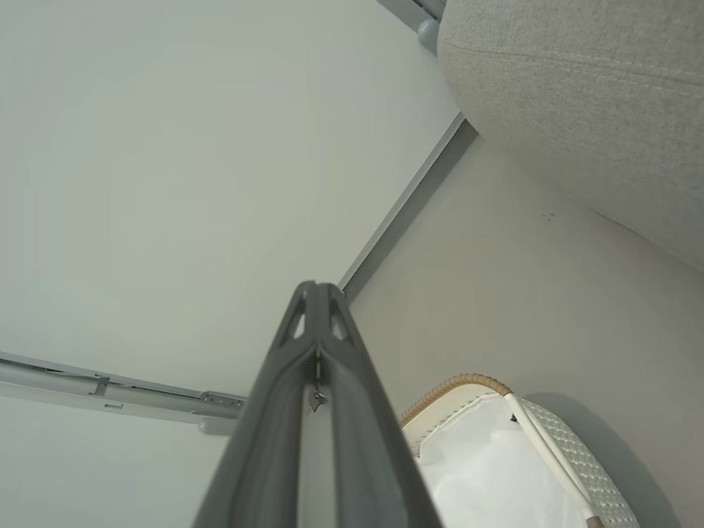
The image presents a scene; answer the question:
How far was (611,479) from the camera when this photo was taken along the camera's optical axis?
0.378m

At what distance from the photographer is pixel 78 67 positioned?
0.479 metres

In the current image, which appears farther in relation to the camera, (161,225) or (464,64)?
(161,225)

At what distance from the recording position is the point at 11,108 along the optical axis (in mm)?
475

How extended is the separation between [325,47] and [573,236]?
46.4 cm

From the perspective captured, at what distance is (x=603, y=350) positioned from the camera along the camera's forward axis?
1.499ft

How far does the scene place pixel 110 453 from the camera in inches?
25.40

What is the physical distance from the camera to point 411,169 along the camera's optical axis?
732 mm

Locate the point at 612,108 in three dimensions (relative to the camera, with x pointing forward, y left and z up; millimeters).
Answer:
(216, -146, 87)

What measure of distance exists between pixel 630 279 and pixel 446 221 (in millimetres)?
333

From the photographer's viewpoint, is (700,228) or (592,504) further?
(592,504)

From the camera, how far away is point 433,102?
668 mm

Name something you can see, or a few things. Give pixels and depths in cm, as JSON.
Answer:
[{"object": "basket", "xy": [554, 447], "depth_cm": 33.1}, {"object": "seat", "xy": [629, 110], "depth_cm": 20.6}]

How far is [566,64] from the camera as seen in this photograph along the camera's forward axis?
0.233 meters

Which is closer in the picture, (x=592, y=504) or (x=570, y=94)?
(x=570, y=94)

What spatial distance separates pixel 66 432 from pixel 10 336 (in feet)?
0.841

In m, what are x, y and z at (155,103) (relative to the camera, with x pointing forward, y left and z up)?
(0.537, 0.313, 0.259)

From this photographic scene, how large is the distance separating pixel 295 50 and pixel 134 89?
0.856ft
